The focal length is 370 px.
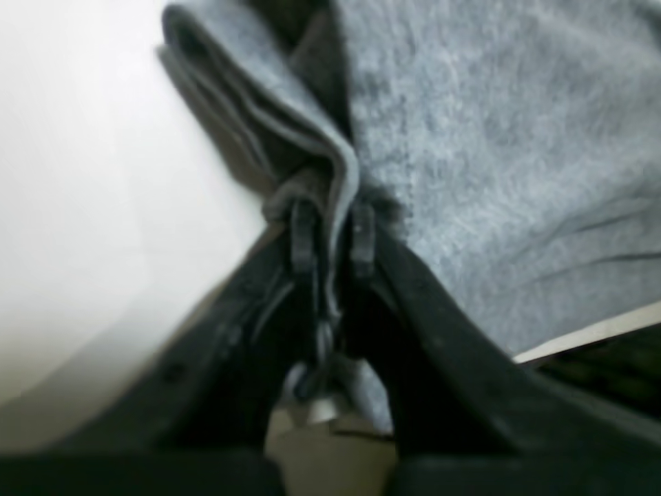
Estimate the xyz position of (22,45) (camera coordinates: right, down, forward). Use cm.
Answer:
(-7.4, -4.9, 9.0)

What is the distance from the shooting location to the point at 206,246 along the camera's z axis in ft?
0.381

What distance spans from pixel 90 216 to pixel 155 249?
1.8cm

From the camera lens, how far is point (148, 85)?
104mm

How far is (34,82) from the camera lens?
3.62 inches

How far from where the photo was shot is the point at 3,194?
91 millimetres

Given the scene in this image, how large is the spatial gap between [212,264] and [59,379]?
0.165ft

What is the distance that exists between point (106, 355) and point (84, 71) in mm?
76

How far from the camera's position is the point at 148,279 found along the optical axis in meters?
0.109

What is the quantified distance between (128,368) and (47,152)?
0.203ft

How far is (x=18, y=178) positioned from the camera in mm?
92

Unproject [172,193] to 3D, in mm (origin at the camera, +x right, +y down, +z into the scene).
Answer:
(-46, -16, 110)

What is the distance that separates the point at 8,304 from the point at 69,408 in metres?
0.032

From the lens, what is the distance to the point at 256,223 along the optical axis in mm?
123

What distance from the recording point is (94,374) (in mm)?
104

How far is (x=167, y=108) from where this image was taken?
0.107 m

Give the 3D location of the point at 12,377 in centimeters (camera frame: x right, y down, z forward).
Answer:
(-8.2, 3.3, 9.6)
